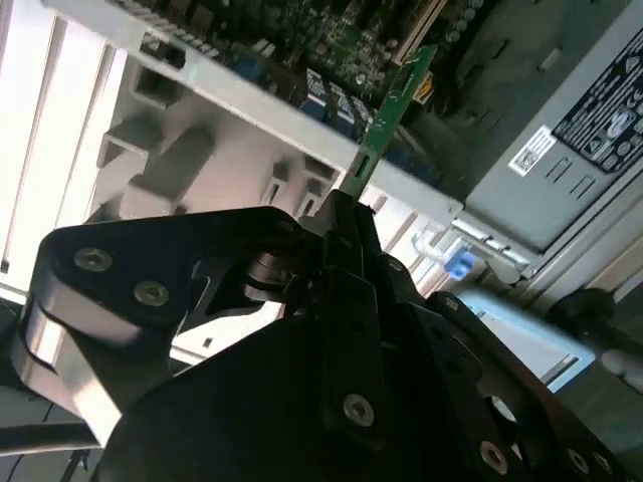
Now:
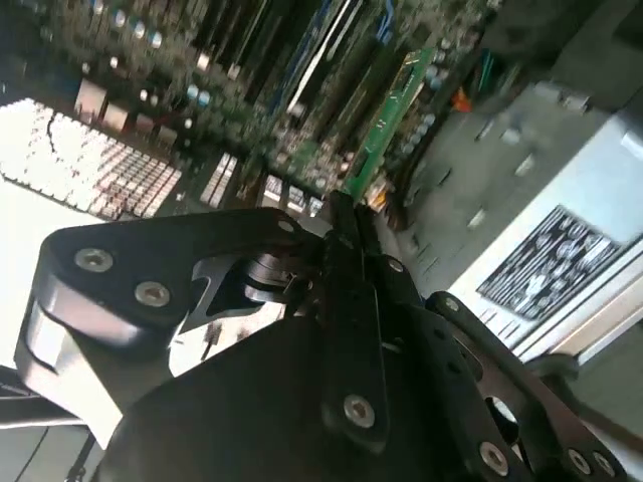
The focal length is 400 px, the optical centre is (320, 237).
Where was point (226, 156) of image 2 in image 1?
[263, 41]
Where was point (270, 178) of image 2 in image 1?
[309, 72]
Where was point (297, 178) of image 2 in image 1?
[336, 73]
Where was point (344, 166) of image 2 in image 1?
[386, 55]
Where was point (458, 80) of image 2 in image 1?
out of view
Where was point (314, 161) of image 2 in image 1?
[355, 53]
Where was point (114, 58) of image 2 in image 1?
out of view
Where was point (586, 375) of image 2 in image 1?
[620, 316]
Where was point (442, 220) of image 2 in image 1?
[503, 82]
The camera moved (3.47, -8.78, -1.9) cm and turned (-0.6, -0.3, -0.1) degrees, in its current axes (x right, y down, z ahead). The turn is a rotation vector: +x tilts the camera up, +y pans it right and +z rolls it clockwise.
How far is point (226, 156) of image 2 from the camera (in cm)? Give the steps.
Same point in image 1: (263, 41)
Lens distortion: small
With the camera's turn undone = (263, 41) rotated by (0.6, 0.3, 0.1) degrees = (265, 36)
Shift in y = 36 - 156 = -120 px
Pixels from centre = 36 - 237 = -201 px
Depth = (focal length × move down - pixels from centre × move ahead) / shift = (400 × (-8.78) - (-201) × (-1.9)) / (-120) = (-3512 - 381.9) / (-120) = -3893.9 / (-120) = 32.4 cm
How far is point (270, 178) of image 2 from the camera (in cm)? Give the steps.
Same point in image 1: (309, 72)
Lens distortion: small
With the camera's turn undone = (309, 72) rotated by (0.6, 0.3, 0.1) degrees = (311, 67)
Shift in y = 67 - 178 = -111 px
Pixels from centre = 67 - 237 = -170 px
Depth = (focal length × move down - pixels from centre × move ahead) / shift = (400 × (-8.78) - (-170) × (-1.9)) / (-111) = (-3512 - 323) / (-111) = -3835 / (-111) = 34.5 cm
